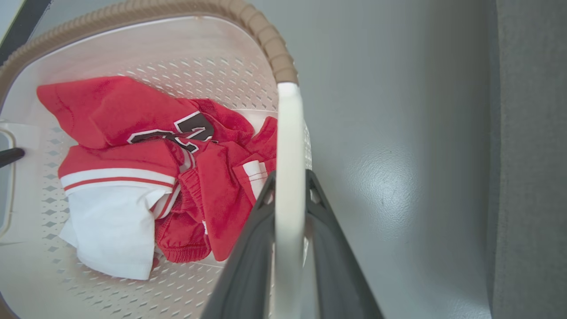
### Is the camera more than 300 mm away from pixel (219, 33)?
No.

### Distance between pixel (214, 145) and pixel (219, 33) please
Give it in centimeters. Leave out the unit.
10

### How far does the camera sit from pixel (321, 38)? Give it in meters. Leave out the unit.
0.24

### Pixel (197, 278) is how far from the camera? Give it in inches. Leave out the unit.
8

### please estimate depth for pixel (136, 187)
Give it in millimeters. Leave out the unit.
188

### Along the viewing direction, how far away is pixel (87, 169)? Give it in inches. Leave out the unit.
7

